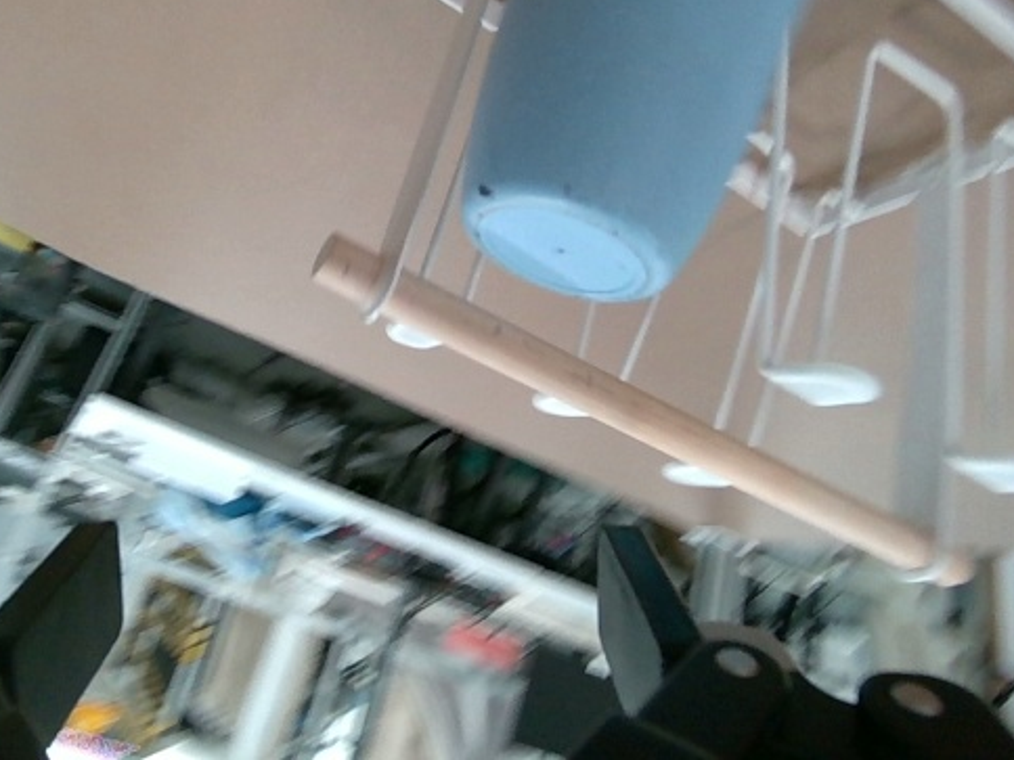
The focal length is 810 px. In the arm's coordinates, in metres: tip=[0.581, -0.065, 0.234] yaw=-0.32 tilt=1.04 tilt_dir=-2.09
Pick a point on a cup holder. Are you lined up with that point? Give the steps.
Cup holder: pixel (637, 407)
Going straight down, the gripper lands at: (471, 227)
Gap right in the picture ≈ 0.057 m
Gap up in the picture ≈ -0.061 m
Picture right, in the arm's axes = (cos(yaw), sin(yaw)) = (cos(-0.32), sin(-0.32)) = (0.949, -0.315)
Picture up, in the arm's axes = (-sin(yaw), cos(yaw)) = (0.315, 0.949)
Move = gap right × picture right + gap up × picture up = 0.057 × (0.949, -0.315) + (-0.061) × (0.315, 0.949) = (0.035, -0.076) m
Goal = tip + move = (0.581, -0.065) + (0.035, -0.076) = (0.616, -0.141) m
Length of the move = √(0.035² + (-0.076)²) = 0.084 m
Lined up (within 0.02 m)? 0.084 ≥ 0.02, so no
